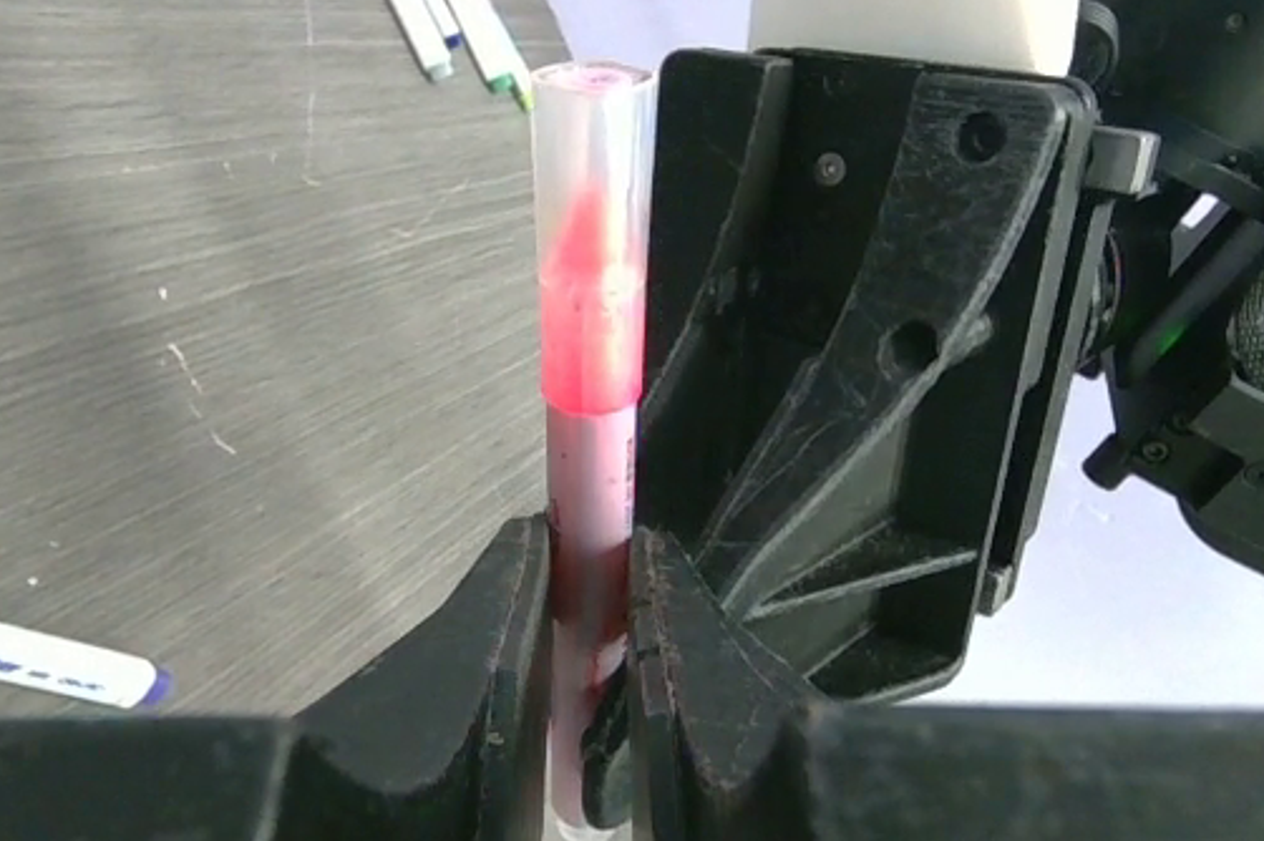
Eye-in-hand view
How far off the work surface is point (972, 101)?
It's 24 cm up.
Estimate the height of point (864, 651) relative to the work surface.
Its height is 19 cm.
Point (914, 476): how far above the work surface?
It's 21 cm up.
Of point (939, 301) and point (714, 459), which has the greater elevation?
Point (939, 301) is higher.
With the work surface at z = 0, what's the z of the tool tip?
I'd estimate 18 cm.
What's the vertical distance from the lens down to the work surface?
It's 26 cm up.
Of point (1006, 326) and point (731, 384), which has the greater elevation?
It's point (1006, 326).
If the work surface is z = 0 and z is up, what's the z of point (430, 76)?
It's 0 cm up.
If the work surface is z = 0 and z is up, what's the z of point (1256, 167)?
Its height is 28 cm.
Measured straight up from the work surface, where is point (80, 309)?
Its height is 0 cm.
